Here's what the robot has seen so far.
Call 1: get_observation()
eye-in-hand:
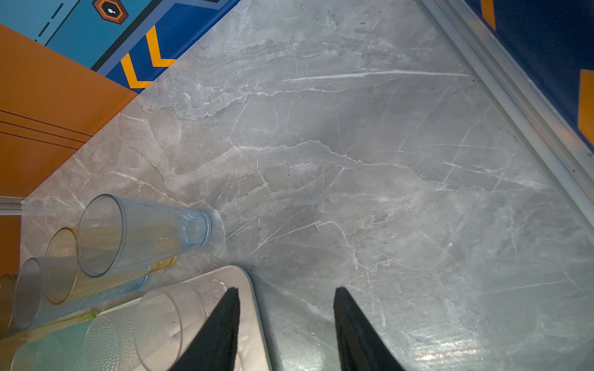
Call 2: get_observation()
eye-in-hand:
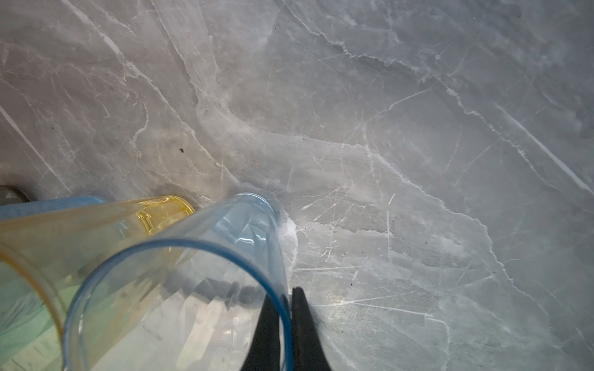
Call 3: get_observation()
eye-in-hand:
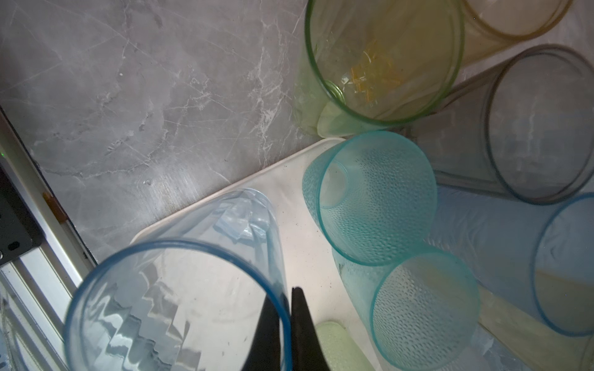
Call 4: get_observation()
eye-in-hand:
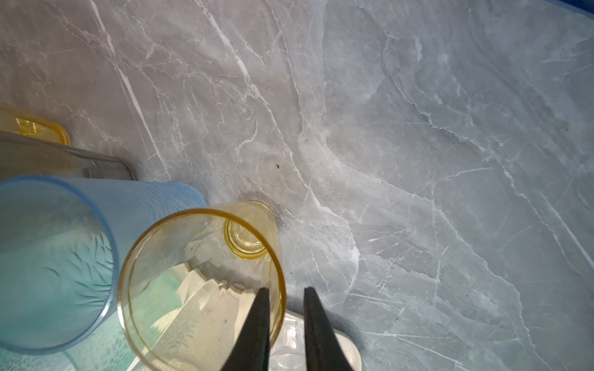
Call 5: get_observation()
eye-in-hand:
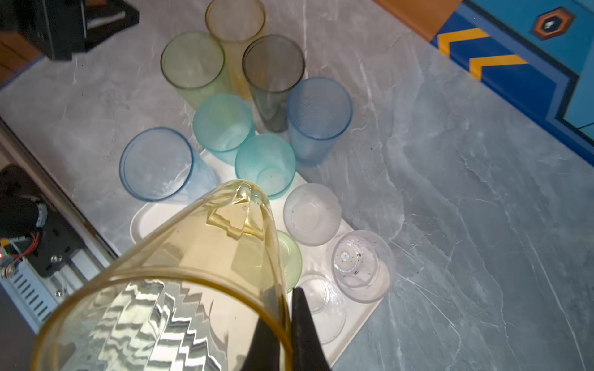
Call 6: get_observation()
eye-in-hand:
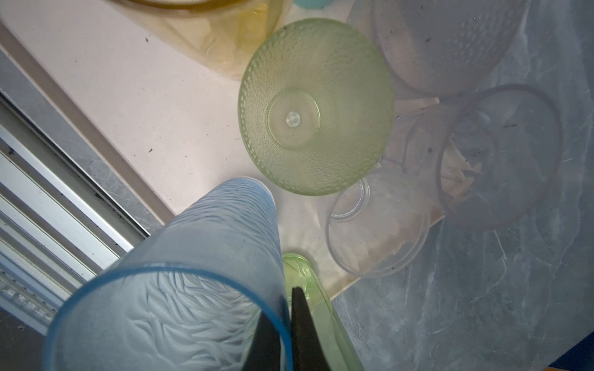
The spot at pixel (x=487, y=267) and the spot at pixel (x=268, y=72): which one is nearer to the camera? The spot at pixel (x=268, y=72)
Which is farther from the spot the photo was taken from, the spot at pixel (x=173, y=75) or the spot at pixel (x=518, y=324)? The spot at pixel (x=518, y=324)
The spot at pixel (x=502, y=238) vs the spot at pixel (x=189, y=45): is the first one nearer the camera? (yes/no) No
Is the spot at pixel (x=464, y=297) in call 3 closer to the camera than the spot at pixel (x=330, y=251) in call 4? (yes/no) Yes
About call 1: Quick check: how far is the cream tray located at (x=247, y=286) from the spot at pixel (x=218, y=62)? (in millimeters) About 369 millimeters
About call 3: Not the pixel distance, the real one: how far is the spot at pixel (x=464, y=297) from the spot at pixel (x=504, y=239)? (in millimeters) About 44 millimeters
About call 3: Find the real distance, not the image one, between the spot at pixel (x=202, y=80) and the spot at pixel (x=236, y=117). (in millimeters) About 49 millimeters
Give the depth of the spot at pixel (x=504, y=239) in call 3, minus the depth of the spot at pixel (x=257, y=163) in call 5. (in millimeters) -136 millimeters
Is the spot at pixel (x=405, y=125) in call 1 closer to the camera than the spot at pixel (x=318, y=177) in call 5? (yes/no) Yes
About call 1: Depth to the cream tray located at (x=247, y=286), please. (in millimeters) About 298 millimeters
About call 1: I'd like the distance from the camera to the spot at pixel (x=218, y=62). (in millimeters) About 393 millimeters
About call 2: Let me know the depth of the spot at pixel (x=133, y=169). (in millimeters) About 213 millimeters
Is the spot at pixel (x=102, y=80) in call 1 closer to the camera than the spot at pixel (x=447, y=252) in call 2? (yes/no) No
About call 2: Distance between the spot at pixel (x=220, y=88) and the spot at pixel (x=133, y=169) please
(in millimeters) About 118 millimeters
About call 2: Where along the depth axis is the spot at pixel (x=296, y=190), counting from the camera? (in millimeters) About 212 millimeters
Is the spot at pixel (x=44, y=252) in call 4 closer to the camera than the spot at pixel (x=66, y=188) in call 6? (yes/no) Yes
